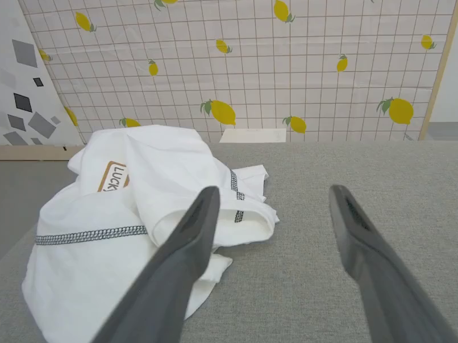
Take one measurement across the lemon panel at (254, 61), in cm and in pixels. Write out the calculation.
Real span ≈ 124.3 cm
Edge pixels: (47, 61), (445, 61)
Span in the image = 445 − 47 = 398 px
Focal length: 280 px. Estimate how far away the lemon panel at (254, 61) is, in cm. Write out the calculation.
Depth = focal length × real span / span in the image = 280 × 124.3 / 398 = 87.4 cm
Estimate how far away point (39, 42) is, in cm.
86.1
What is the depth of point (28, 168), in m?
1.130
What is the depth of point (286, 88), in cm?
89.0
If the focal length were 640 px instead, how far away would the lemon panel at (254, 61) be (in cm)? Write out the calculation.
Depth = focal length × real span / span in the image = 640 × 124.3 / 398 = 199.9 cm
